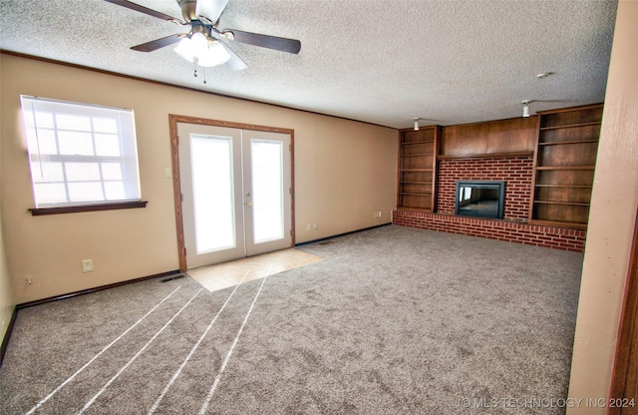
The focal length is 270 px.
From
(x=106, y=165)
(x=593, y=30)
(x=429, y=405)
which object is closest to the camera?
(x=429, y=405)

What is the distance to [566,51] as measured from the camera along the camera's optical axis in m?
2.38

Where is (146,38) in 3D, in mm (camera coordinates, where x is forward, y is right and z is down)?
(2205, -1394, -1362)

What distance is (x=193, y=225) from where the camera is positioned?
11.9ft

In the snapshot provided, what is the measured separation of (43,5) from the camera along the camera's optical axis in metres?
1.76

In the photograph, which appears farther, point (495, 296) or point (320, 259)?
point (320, 259)

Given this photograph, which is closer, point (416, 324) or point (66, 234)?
point (416, 324)

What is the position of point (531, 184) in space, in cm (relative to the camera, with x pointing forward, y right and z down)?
(496, 386, -43)

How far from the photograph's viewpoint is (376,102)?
415 centimetres

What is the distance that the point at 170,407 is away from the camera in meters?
1.50

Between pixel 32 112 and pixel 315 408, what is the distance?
349cm

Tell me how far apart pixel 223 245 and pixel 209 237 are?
0.24 metres

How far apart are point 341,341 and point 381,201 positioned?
4742 mm

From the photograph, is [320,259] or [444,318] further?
[320,259]

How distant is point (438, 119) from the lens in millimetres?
5430

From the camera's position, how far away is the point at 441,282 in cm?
318

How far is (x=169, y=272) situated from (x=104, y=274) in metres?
0.67

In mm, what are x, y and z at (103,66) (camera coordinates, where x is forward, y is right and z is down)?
(2752, -2171, -1419)

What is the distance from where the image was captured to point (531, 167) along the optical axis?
16.6ft

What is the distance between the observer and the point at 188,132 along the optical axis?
3498 millimetres

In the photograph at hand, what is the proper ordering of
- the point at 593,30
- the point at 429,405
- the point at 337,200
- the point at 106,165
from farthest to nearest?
the point at 337,200 > the point at 106,165 > the point at 593,30 > the point at 429,405

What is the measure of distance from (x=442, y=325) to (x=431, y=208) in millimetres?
4489

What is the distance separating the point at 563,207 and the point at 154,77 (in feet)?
21.7
